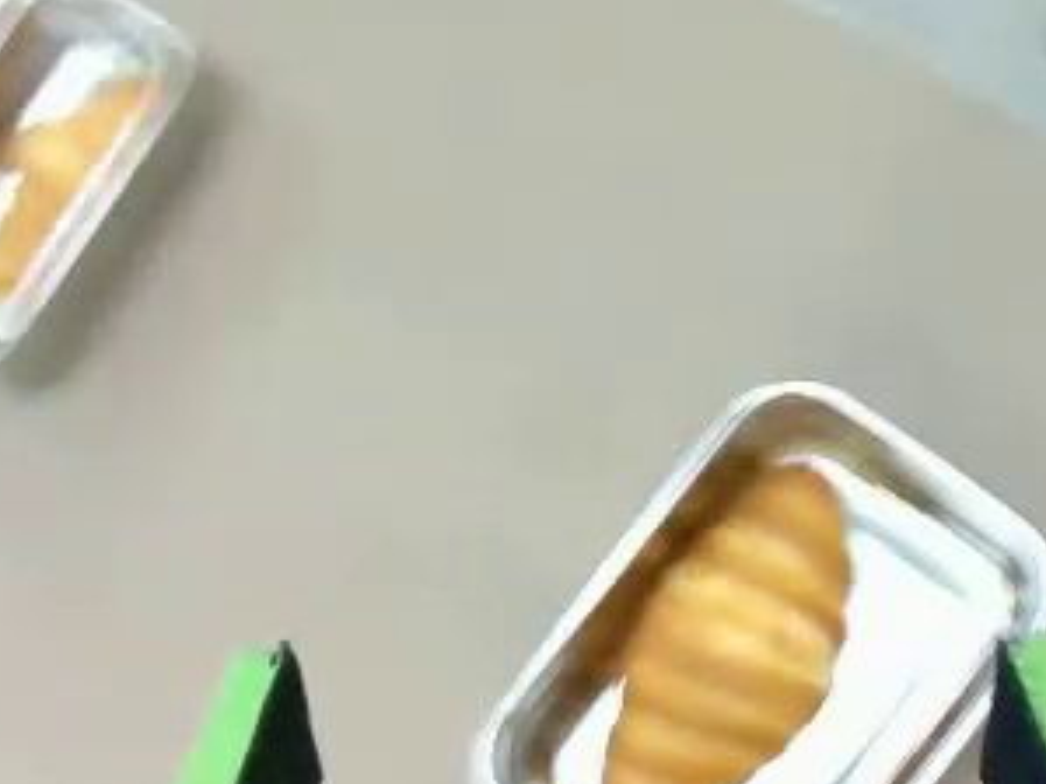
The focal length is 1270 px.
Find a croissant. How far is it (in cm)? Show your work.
Pixel: (736, 642)
Endpoints: (641, 615), (819, 704)
Apparent size = √((819 - 641)² + (704 - 615)²) = 199 px
Physical size ≈ 6.8 cm
Distance = focal length × physical size / apparent size = 1270 × 6.8 / 199 = 43.4 cm
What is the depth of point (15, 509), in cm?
55.7
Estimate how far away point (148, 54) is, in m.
0.57
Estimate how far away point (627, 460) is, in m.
0.48
